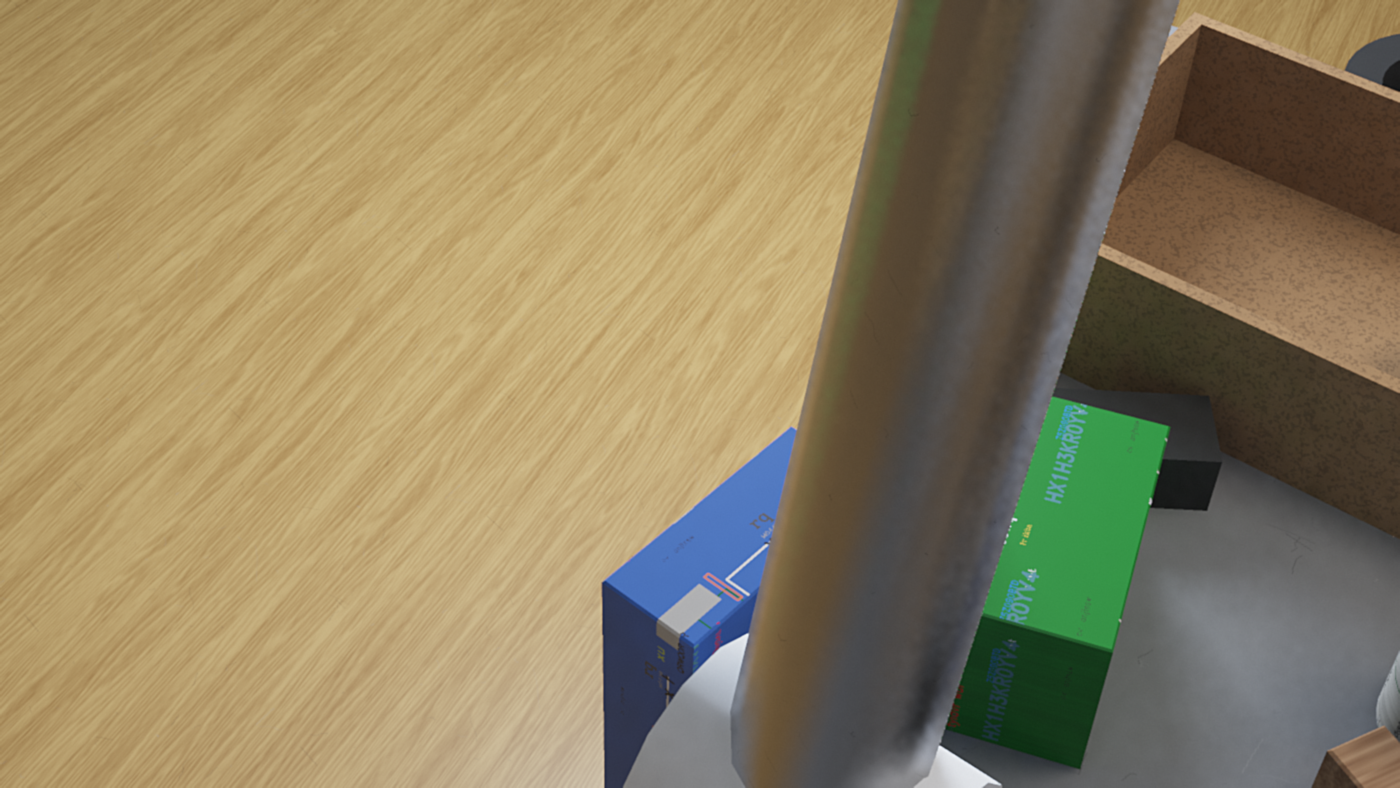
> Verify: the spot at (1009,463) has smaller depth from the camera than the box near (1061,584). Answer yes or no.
Yes
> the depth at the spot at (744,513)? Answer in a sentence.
From the lens, the spot at (744,513) is about 609 mm away.
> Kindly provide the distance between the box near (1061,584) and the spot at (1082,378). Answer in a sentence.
From the box near (1061,584) to the spot at (1082,378) it is 203 mm.
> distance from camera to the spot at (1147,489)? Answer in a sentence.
The photo places the spot at (1147,489) at a depth of 761 mm.
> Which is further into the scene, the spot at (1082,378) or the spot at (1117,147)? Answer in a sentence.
Out of the spot at (1082,378) and the spot at (1117,147), the one further from the camera is the spot at (1082,378).
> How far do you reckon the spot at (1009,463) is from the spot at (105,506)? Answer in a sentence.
As the crow flies, the spot at (1009,463) to the spot at (105,506) is 1449 mm.
